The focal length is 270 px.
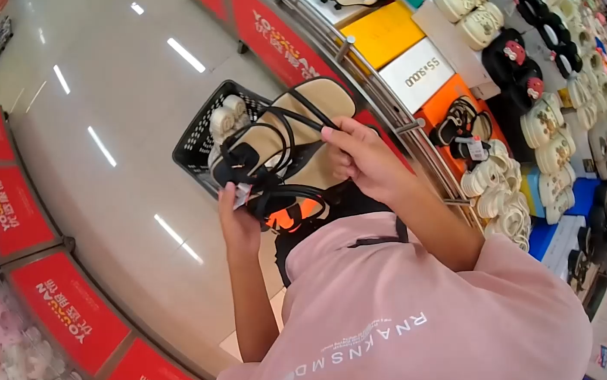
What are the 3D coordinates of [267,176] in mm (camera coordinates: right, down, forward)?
(-55, -21, 402)

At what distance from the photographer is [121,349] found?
100.2 centimetres

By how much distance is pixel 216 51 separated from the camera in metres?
1.566

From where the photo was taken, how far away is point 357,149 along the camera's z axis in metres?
0.311

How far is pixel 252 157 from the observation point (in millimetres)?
380

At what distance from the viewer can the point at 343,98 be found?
0.349m

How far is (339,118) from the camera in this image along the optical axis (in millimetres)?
347

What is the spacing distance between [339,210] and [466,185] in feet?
1.387

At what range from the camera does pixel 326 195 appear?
2.975 feet

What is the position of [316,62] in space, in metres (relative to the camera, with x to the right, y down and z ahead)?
(0.046, -0.441, 0.845)

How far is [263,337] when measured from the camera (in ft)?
1.377

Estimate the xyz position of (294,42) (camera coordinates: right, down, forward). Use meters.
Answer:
(-0.033, -0.530, 0.848)

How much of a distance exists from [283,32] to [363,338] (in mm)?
965

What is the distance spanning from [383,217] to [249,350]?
0.398 meters

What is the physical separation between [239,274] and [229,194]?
137mm

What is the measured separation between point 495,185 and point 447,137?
22.1 centimetres

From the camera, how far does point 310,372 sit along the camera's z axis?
8.52 inches
